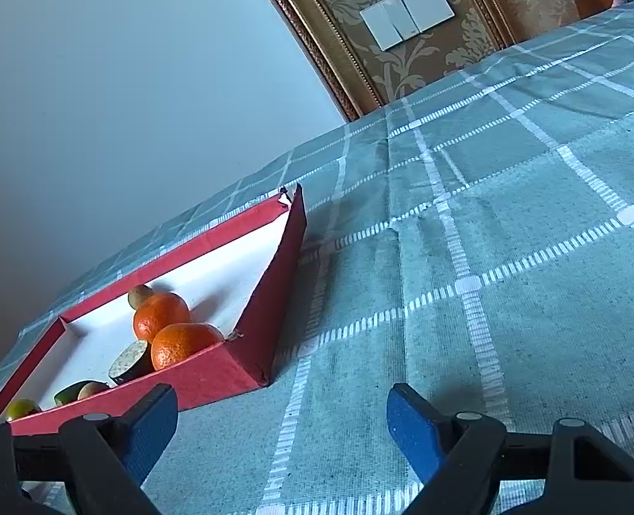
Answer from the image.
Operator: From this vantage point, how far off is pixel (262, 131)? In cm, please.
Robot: approx. 93.0cm
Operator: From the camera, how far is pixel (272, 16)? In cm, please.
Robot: approx. 84.0cm
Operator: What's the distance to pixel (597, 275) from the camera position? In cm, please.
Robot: approx. 17.4cm
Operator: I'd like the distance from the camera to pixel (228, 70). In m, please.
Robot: approx. 0.874m
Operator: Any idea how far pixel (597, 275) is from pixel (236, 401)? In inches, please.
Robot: approx. 7.3in
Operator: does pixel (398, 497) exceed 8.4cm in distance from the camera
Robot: yep
